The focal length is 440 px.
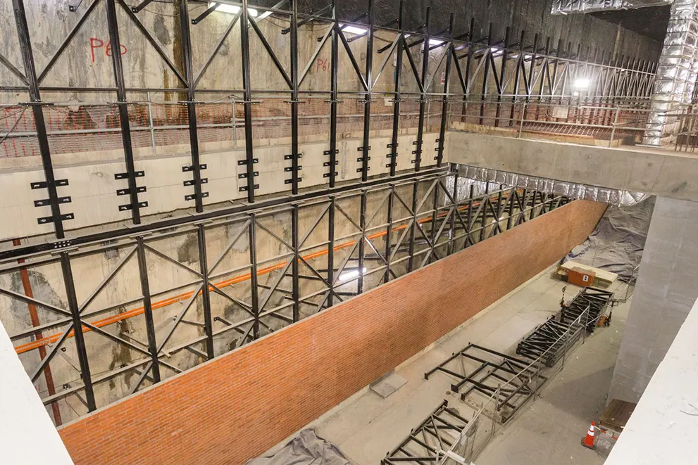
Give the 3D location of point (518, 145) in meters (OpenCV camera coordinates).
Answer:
(3.88, -2.00, 9.99)

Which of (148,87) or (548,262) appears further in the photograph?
(548,262)

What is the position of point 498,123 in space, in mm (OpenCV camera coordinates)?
(5280, -3858, 15392)

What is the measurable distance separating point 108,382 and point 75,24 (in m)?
5.46

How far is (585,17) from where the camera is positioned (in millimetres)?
18590

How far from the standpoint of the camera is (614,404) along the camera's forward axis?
9002mm

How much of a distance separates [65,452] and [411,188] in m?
10.4

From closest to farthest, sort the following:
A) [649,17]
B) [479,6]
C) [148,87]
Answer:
[148,87]
[479,6]
[649,17]

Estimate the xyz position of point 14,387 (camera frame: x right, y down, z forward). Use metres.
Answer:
(-1.40, 0.65, 1.82)

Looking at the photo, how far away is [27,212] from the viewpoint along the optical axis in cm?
531

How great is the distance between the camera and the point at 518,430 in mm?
9395

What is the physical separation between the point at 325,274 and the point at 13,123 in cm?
634

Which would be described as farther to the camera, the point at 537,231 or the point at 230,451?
the point at 537,231

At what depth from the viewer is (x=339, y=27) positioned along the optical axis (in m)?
7.89

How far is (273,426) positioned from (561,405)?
262 inches

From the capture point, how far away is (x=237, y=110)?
7.88 meters

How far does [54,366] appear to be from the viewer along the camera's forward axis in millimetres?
6442

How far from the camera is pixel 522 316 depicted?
14203 millimetres

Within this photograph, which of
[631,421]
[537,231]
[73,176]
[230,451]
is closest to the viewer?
[631,421]

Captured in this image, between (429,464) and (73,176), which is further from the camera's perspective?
(429,464)

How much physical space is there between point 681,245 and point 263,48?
8432 mm

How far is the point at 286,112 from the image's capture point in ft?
27.8

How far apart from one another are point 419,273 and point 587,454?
5064mm
